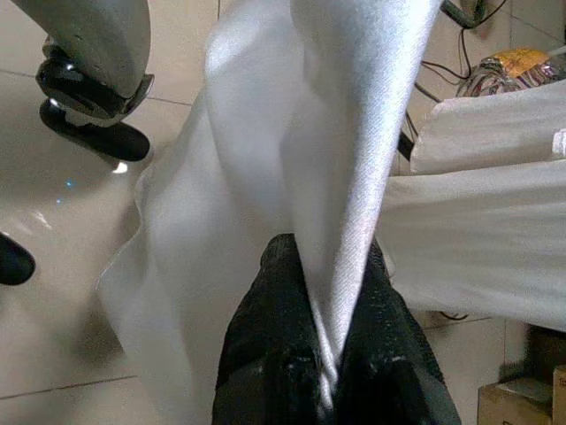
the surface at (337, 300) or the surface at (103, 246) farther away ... the surface at (103, 246)
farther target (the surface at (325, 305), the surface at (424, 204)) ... the surface at (424, 204)
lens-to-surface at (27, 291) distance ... 606 mm
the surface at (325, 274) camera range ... 63 mm
